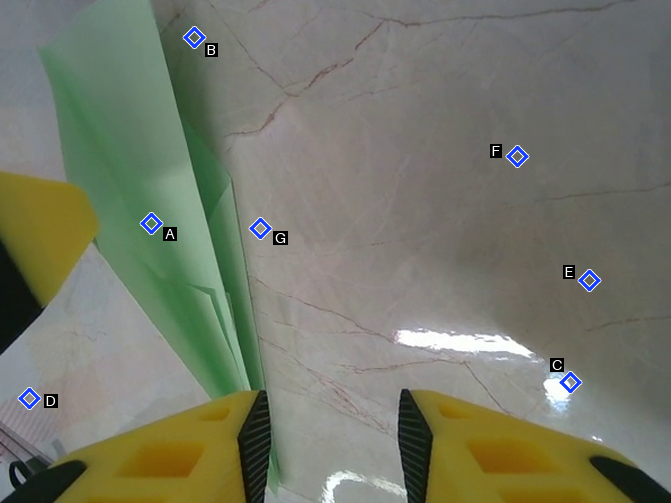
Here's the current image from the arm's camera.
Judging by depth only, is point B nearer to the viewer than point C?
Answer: nope
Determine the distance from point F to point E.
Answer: around 29 millimeters
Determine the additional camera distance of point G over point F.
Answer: around 57 millimeters
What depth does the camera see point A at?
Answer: around 177 millimeters
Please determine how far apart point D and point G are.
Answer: around 440 millimeters
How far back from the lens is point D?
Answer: around 444 millimeters
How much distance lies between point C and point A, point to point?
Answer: around 154 millimeters
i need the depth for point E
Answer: around 91 millimeters
